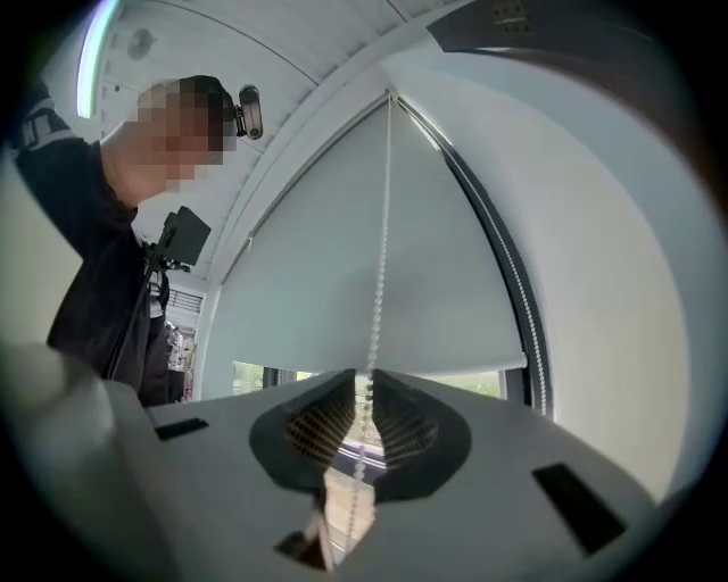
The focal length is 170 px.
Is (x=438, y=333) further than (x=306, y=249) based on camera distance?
No

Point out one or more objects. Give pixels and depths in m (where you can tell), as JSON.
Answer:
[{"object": "blind", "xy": [340, 284], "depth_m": 0.533}, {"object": "chain", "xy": [381, 263]}]

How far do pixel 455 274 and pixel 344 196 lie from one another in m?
0.558

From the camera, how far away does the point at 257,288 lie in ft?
3.508

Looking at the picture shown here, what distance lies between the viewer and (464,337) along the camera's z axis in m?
0.284

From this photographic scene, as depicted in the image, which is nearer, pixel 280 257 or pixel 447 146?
pixel 447 146

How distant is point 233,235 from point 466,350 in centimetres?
238.4

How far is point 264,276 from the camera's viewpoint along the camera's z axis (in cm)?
102.8

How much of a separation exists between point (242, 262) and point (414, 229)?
1.913 m

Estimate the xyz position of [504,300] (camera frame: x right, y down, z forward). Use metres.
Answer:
(0.249, 0.023, 0.256)

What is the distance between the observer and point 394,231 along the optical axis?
1.485 ft

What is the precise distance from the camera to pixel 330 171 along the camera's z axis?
82.1 cm

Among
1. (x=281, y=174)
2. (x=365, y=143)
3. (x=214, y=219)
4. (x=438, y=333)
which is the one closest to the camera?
(x=438, y=333)

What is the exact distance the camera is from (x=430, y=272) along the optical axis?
362 mm

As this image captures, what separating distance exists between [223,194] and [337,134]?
1.490 meters

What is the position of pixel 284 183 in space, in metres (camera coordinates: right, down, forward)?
(-0.613, -0.809, 1.144)

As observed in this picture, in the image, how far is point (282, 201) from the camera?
1224mm

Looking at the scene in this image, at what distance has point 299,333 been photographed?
60.7 cm
